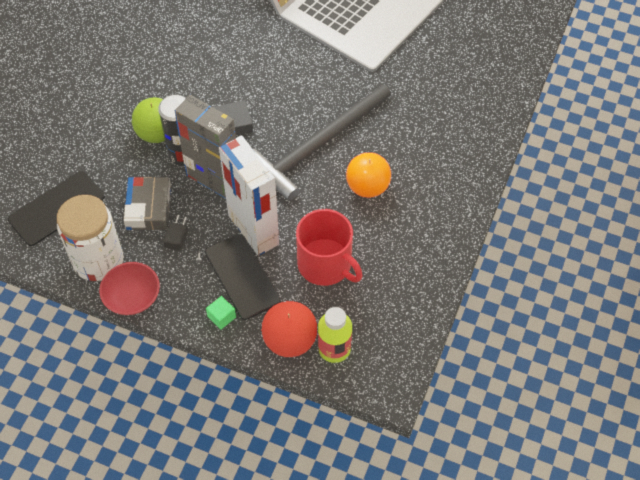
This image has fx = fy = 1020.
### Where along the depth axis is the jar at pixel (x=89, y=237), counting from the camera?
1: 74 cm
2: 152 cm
2

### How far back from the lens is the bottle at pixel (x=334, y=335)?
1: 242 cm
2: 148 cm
2

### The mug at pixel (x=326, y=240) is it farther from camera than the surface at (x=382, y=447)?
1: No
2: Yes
1

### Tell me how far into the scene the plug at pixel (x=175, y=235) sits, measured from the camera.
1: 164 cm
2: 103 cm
1

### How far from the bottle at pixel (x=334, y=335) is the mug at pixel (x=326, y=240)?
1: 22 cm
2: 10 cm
1

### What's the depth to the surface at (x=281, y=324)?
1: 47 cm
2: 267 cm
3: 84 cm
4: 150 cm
4

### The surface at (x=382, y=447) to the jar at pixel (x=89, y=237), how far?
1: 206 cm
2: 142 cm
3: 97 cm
3

